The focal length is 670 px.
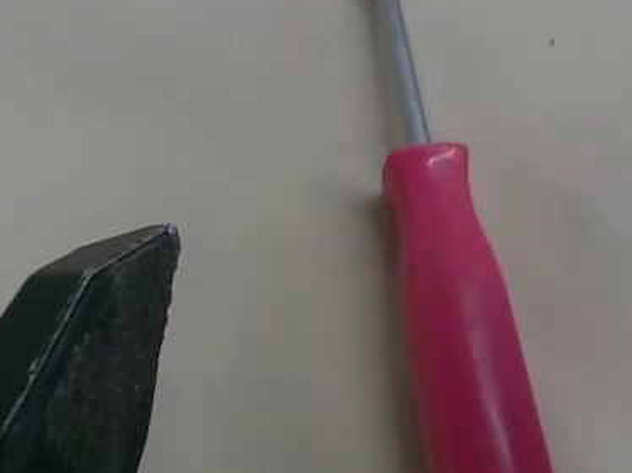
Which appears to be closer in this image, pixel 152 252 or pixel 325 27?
pixel 152 252

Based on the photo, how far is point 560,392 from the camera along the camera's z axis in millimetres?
116

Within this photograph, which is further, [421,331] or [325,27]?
[325,27]

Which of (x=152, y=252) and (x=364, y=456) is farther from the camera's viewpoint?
(x=364, y=456)

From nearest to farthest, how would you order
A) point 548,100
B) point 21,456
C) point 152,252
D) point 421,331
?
point 21,456 < point 152,252 < point 421,331 < point 548,100

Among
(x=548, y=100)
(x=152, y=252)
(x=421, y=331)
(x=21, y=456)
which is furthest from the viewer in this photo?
(x=548, y=100)

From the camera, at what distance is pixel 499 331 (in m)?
0.110

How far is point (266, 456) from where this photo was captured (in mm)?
115

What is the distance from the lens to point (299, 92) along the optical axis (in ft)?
0.470

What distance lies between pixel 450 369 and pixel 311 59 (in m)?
0.076

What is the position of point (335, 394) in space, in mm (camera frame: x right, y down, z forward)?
(4, 28, 119)

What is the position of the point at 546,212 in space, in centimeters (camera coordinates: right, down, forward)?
(4.7, -0.5, 13.1)

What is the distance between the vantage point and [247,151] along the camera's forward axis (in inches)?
5.38

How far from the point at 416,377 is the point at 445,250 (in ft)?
0.074

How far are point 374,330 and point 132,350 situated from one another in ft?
0.173

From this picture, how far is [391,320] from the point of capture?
0.125m

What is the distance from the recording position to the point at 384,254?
129mm

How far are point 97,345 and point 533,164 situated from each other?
0.317 ft

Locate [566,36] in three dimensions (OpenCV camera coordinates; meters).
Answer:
(0.059, -0.047, 0.150)

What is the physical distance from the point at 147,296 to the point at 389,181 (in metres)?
0.055

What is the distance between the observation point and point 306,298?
0.409ft

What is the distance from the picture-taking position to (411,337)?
0.115m

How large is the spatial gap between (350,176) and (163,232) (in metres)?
0.051
